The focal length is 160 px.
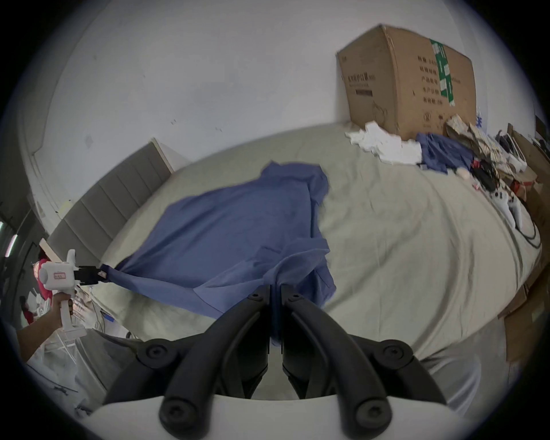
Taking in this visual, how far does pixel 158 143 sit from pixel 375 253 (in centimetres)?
163.5

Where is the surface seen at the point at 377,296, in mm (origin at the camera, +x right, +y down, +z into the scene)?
(149, 109, 191)

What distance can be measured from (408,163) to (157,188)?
5.018 feet

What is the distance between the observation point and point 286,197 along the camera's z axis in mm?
398

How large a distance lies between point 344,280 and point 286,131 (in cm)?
106.2

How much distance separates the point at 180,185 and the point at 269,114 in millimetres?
738

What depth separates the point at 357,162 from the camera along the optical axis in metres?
0.459

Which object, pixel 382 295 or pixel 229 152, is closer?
pixel 382 295

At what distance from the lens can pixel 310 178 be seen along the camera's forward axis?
42.0cm

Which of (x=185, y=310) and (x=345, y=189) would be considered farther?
(x=345, y=189)

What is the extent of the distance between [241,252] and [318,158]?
0.426 metres

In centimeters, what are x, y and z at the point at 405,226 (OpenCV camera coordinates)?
(25.5, 1.1, 25.3)

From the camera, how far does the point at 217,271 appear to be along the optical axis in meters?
0.299

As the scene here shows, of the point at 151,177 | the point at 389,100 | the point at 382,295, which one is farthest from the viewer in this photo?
the point at 151,177

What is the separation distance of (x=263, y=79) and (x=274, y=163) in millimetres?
765

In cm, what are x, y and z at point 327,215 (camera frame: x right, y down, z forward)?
(11.2, -1.1, 33.4)

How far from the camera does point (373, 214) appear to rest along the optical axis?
0.299 m

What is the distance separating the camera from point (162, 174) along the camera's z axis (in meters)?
1.136

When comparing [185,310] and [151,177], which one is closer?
[185,310]

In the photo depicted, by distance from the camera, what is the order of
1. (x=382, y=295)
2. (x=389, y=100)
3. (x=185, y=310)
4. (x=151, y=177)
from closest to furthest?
(x=382, y=295) → (x=185, y=310) → (x=389, y=100) → (x=151, y=177)

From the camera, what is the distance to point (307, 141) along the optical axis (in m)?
0.724

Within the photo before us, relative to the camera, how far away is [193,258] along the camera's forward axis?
0.347m

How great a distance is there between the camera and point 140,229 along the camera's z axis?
0.602 metres
